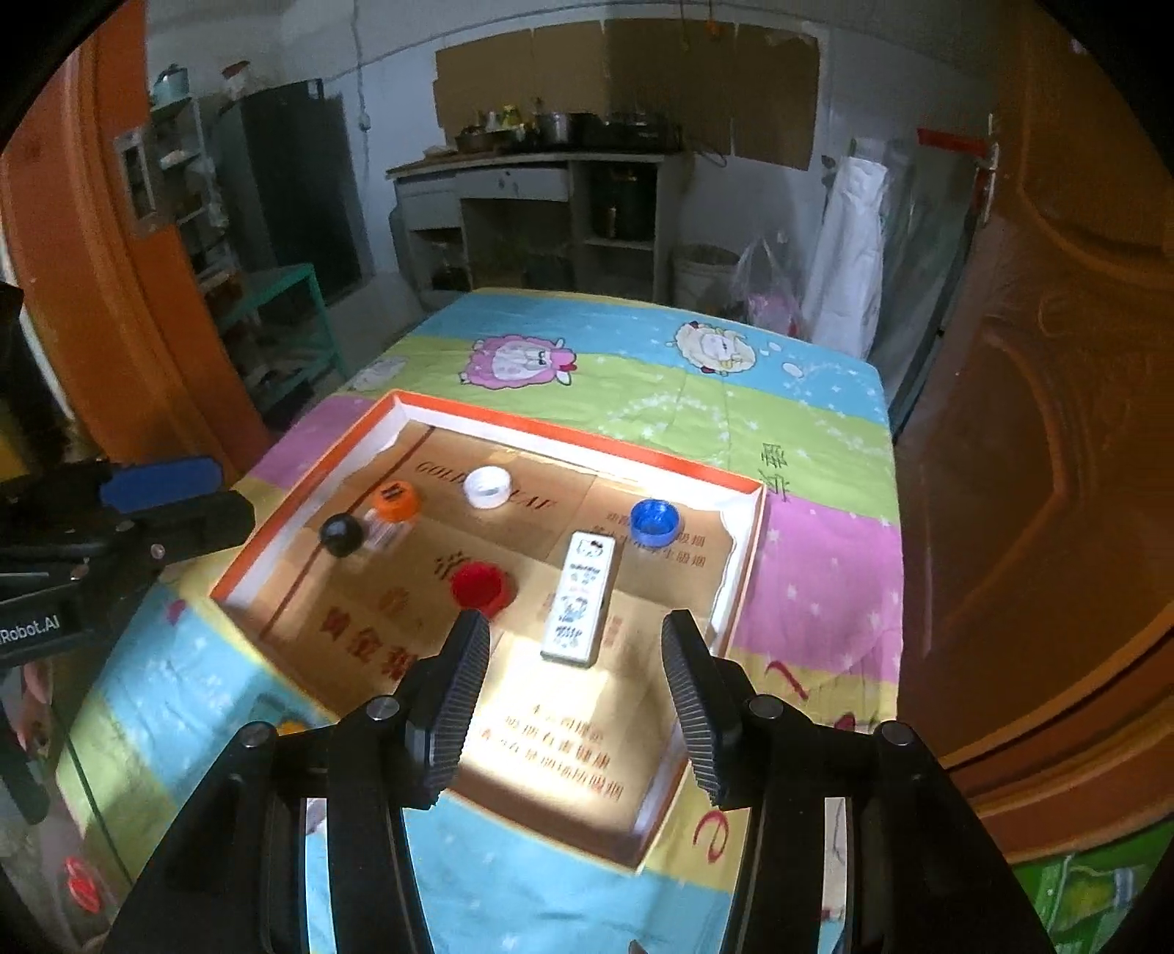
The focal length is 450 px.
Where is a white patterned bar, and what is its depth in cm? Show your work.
Position in the image: (580, 600)
Endpoints: (555, 593), (608, 605)
Span in pixels = sqrt((608 - 555)^2 + (605 - 593)^2) = 54 px
Real span ≈ 2.9 cm
Depth = focal length * real span / span in pixels = 450 * 2.9 / 54 = 24.2 cm
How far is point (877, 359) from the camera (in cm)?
121.7
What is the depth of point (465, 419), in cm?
34.1
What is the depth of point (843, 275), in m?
1.02
